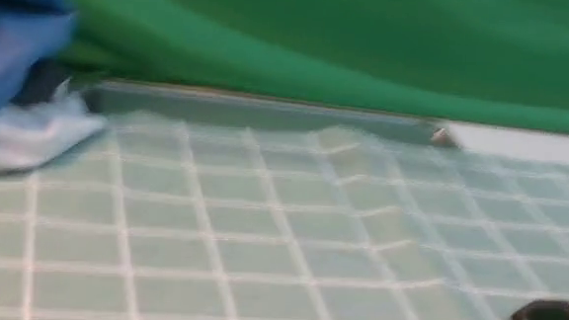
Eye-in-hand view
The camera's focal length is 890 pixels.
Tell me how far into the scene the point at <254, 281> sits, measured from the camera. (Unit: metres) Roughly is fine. approx. 0.50 m
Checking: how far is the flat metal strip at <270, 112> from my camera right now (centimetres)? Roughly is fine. approx. 70 cm
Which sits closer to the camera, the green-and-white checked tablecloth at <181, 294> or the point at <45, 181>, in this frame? the green-and-white checked tablecloth at <181, 294>
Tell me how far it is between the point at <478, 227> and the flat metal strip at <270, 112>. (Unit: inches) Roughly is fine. approx. 7 in
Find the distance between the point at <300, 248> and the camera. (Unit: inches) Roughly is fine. approx. 21 in
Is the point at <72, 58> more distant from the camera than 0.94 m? no
